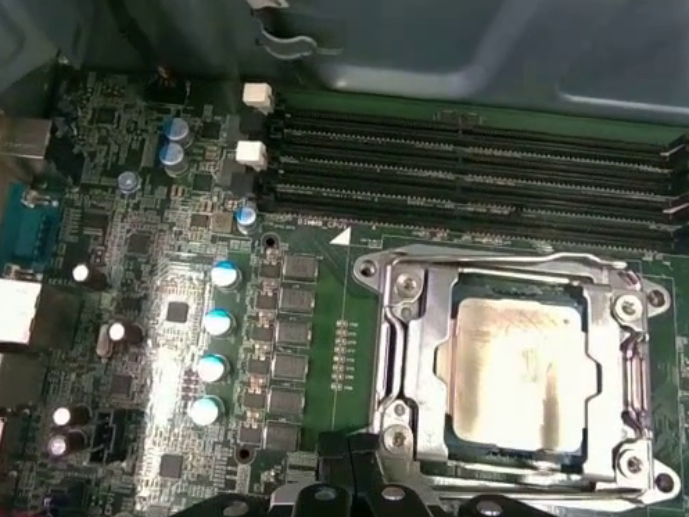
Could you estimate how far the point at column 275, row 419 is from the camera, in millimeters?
Somewhere near 165 mm.
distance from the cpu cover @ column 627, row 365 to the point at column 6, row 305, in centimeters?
Around 18.0 cm, point to point.
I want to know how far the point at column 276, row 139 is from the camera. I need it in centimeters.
17.4 cm from the camera.
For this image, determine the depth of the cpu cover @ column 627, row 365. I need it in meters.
0.173 m or so.
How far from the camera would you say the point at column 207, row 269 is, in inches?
Maybe 6.9 in.
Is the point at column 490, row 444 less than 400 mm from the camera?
yes
